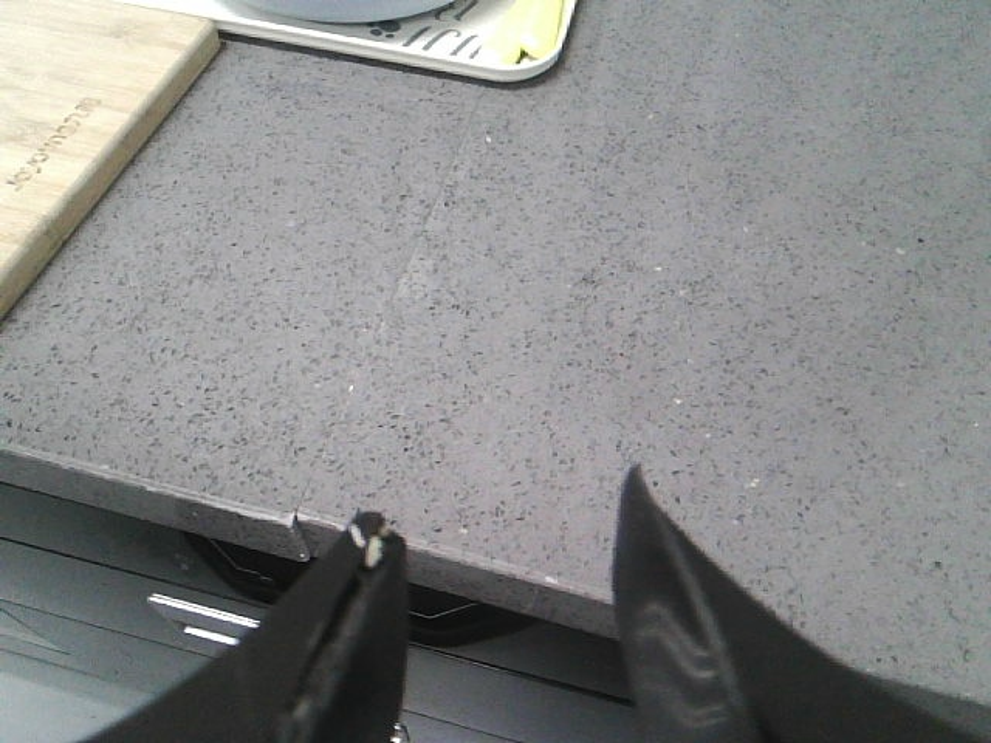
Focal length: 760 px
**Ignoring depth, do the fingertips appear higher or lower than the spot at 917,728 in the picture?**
higher

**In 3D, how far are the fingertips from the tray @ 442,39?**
41 cm

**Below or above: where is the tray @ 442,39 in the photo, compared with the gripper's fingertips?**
above

